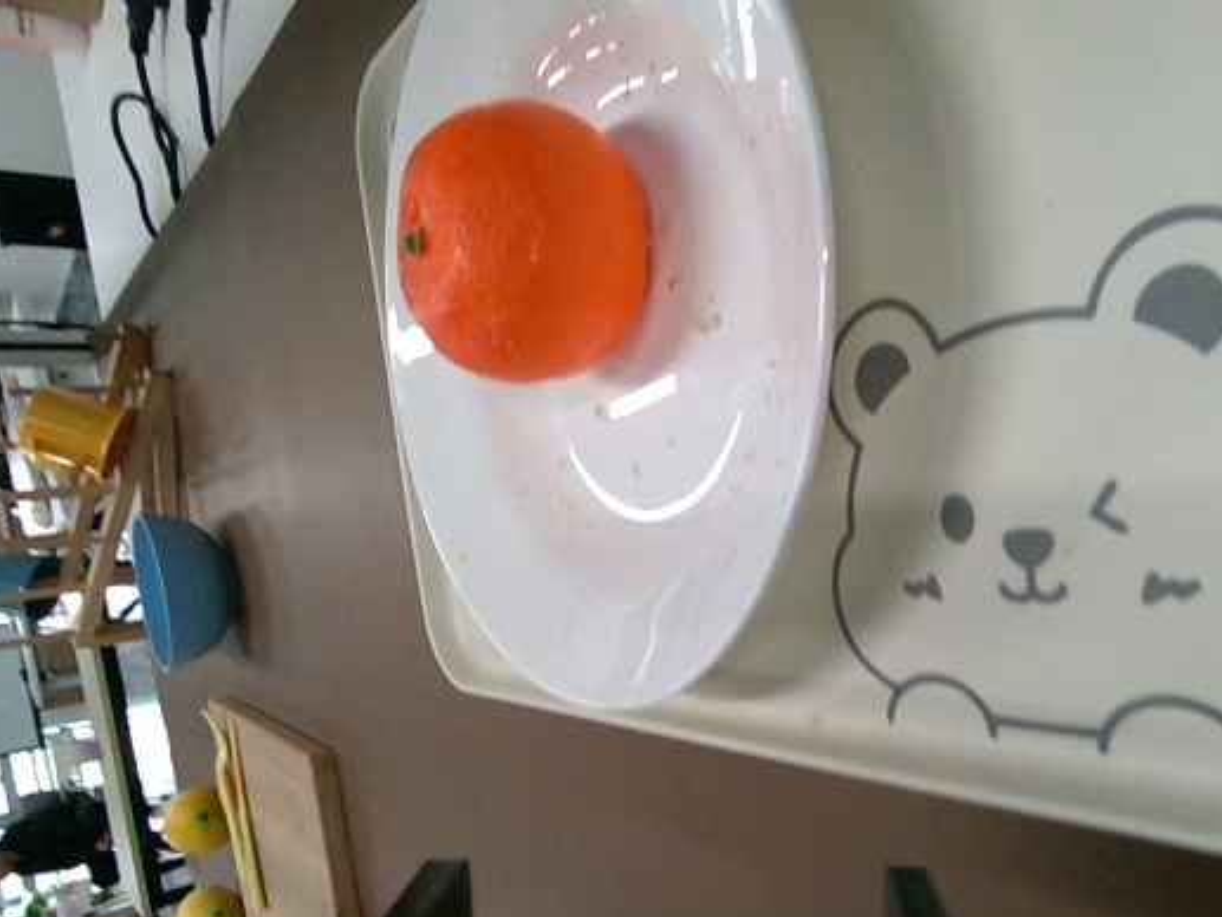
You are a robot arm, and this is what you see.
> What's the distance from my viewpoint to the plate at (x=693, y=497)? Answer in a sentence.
Measured from the camera, the plate at (x=693, y=497) is 0.262 meters away.
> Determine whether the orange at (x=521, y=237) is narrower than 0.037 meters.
No.
